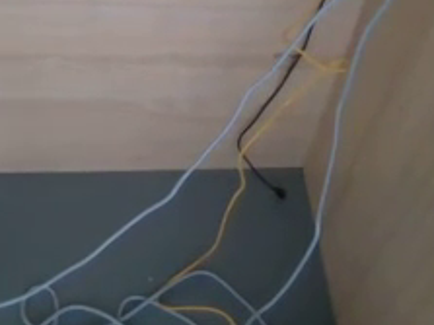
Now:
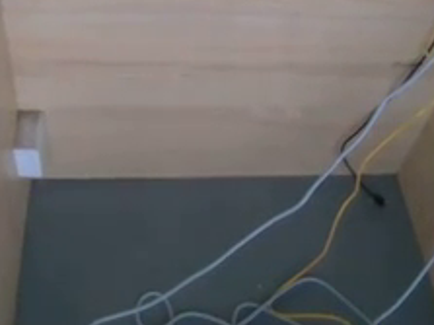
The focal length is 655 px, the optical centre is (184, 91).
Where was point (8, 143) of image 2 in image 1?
out of view
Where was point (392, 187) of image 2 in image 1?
[295, 181]
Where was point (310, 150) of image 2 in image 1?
[201, 144]
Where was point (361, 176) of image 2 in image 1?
[264, 169]
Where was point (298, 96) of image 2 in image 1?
[183, 88]
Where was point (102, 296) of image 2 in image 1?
out of view
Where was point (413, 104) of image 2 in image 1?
[303, 96]
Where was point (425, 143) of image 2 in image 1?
[320, 135]
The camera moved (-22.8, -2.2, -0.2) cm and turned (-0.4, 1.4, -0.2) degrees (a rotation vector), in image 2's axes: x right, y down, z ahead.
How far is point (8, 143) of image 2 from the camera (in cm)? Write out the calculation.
Match in image 1: out of view, so can't triangulate
Depth ≈ 100.9 cm
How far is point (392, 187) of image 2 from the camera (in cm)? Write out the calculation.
Match in image 1: (295, 181)
Lens distortion: small
With the camera's turn undone = (295, 181) rotated by (0.4, -1.4, 0.2) degrees = (278, 176)
Shift in x = 278 - 392 = -114 px
Pixels from centre = 278 - 184 = 94 px
Depth = (focal length · move right - pixels from centre · move ahead) / shift = (655 · (-22.8) - 94 · (-0.2)) / (-114) = (-14934 - (-18.8)) / (-114) = -14915.2 / (-114) = 130.8 cm
